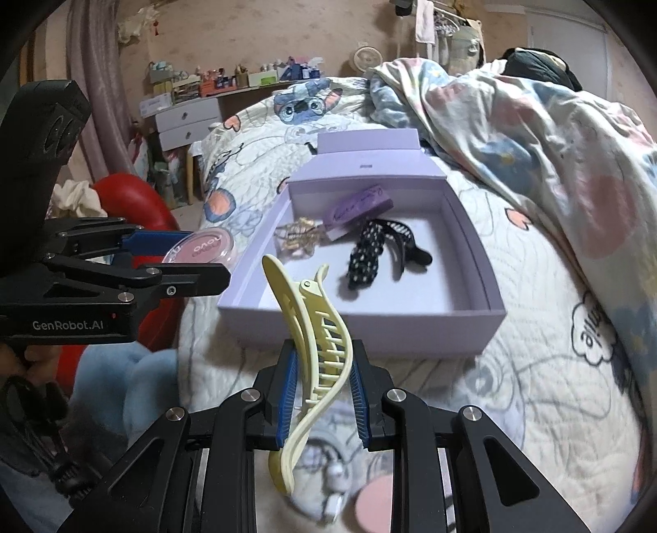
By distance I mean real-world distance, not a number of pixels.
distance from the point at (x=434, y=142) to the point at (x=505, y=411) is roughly 57.2 cm
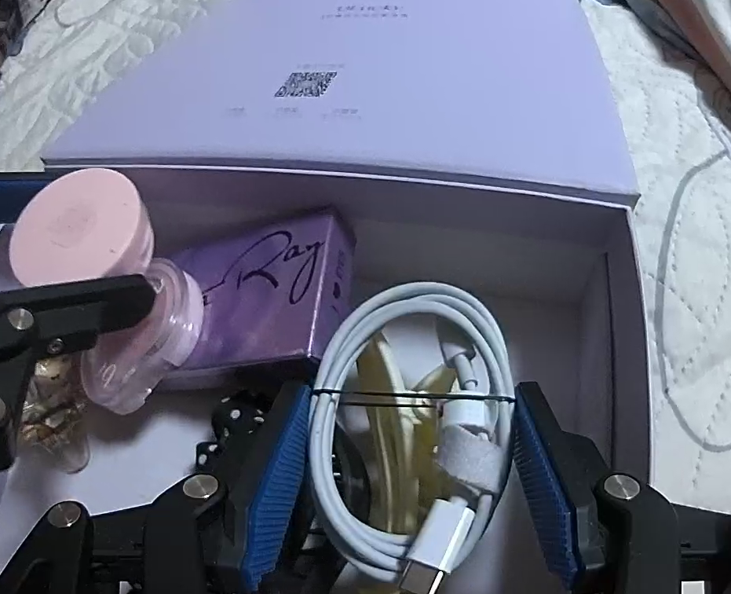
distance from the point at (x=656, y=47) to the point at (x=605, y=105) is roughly 17.5 cm
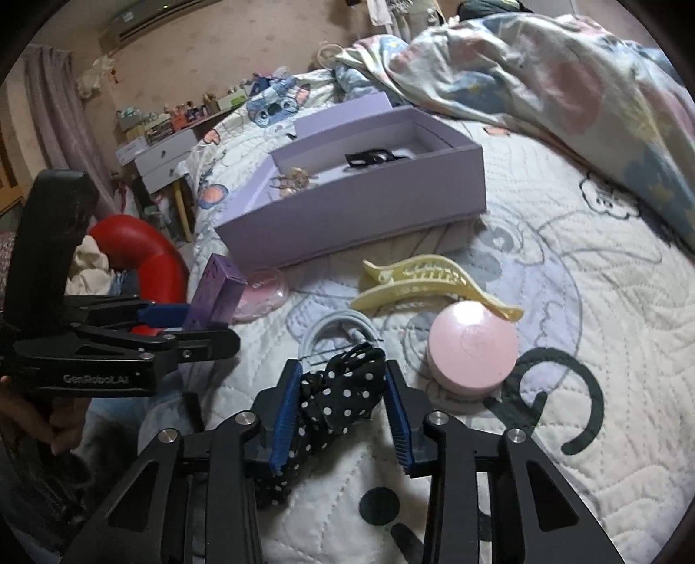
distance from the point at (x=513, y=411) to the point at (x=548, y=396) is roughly 2.3 cm
